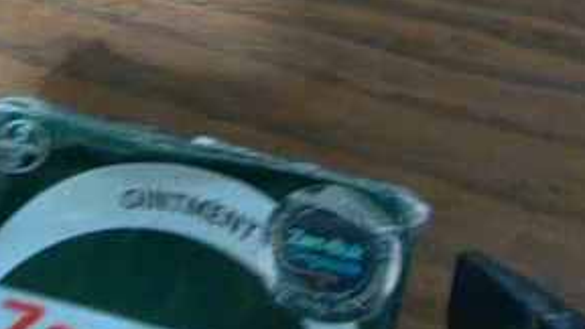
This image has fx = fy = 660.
Operator: How far away from the viewer does the spot at pixel <354, 291> sit?
[A] 2.0 cm
[B] 4.3 cm
[C] 8.9 cm
[D] 18.6 cm
Robot: C
Operator: What's the 3D distance the spot at pixel <470, 45> to the spot at pixel <334, 258>?
[A] 1.5 cm
[B] 2.8 cm
[C] 5.3 cm
Robot: C
Operator: What's the straight distance from the spot at pixel <53, 116> over to the spot at pixel <1, 149>? Answer in centimeters.
Robot: 0.9 cm.
Operator: Give the depth of the spot at pixel <240, 208> relative to the camera.
[A] 8.9 cm
[B] 5.6 cm
Robot: A
Operator: Between the spot at pixel <470, 45> and the spot at pixel <53, 116>, which is nearer the lens?
[A] the spot at pixel <470, 45>
[B] the spot at pixel <53, 116>
Robot: B
Operator: Check whether the distance from the camera to the spot at pixel <399, 35> is below 8 cm.
[A] Yes
[B] No
Robot: B
Operator: How far does the camera sit from the spot at pixel <334, 258>?
[A] 4.1 cm
[B] 1.9 cm
[C] 19.4 cm
[D] 8.9 cm
Robot: D
